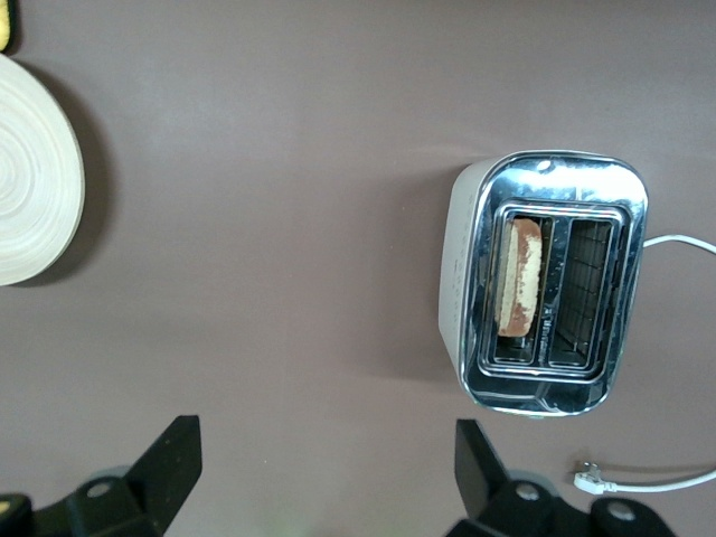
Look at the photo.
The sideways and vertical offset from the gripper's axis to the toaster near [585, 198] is 21 centimeters to the right and 10 centimeters up.
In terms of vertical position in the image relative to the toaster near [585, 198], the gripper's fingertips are further down.
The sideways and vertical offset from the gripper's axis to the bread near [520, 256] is 14 centimeters to the right and 5 centimeters up.
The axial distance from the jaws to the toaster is 22 centimeters.
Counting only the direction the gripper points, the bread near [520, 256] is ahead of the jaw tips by 20 centimeters.
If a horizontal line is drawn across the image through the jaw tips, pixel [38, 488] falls below it.
